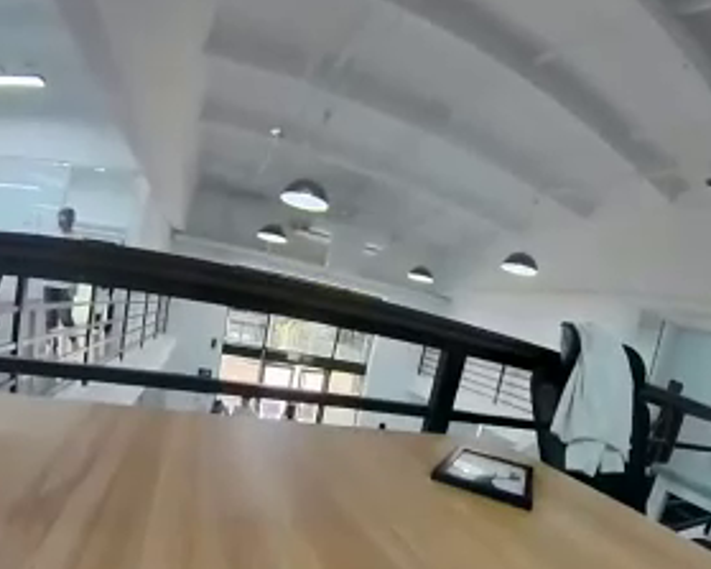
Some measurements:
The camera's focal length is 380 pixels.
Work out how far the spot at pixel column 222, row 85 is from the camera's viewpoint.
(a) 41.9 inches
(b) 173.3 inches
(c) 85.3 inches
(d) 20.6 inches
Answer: (b)
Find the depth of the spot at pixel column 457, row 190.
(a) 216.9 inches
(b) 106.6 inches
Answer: (a)
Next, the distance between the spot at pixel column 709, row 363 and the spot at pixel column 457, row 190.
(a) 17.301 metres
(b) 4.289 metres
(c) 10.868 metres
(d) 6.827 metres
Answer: (b)
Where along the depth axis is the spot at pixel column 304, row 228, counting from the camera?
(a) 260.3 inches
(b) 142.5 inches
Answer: (a)
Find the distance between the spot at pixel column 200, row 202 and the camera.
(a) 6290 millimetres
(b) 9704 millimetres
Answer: (a)
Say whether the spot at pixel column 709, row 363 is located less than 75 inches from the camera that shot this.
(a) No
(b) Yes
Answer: (a)
